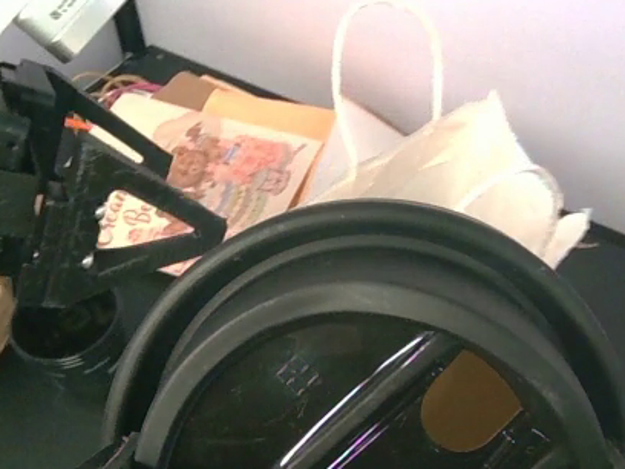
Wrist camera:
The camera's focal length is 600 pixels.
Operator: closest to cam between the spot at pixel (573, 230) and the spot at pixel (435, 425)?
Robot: The spot at pixel (435, 425).
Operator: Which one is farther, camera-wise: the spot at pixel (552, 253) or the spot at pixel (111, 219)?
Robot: The spot at pixel (111, 219).
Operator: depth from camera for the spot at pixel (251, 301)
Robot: 8.6 cm.
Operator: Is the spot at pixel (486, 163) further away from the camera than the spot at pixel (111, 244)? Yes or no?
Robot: No.
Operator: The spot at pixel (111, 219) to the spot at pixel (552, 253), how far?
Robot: 48.8 cm.
